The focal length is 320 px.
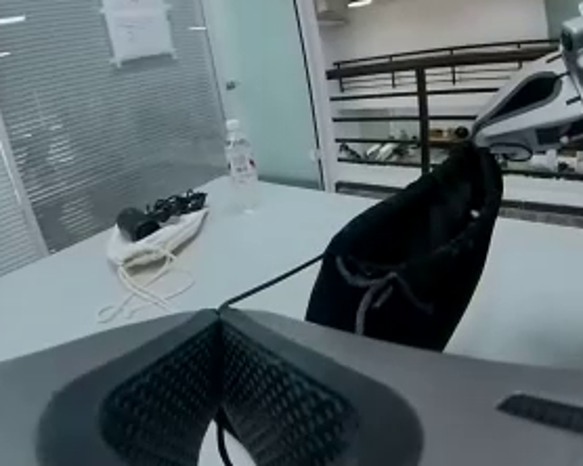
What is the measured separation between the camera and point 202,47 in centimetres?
138.0

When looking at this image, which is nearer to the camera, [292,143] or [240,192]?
[240,192]

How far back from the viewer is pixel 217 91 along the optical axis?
5.028ft

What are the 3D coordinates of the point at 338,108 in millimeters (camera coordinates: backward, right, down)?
(-3797, 636, -1530)

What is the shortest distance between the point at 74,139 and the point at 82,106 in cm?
14.4

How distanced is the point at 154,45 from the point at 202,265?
1.166 metres

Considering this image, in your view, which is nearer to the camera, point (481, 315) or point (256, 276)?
point (481, 315)

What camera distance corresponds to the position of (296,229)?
0.669 metres

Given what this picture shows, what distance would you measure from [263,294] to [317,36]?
2230 mm

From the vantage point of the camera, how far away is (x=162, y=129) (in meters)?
1.326

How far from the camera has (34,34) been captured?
2.483 ft

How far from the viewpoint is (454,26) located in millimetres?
4521

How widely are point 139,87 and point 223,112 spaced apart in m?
0.519

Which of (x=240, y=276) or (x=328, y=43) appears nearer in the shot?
(x=240, y=276)

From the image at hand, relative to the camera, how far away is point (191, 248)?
648 mm

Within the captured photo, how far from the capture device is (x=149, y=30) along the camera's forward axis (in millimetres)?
1127

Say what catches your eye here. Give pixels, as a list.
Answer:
- cord (273, 280)
- bag (407, 248)

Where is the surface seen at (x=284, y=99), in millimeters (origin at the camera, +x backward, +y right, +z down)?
(-2119, -28, -937)
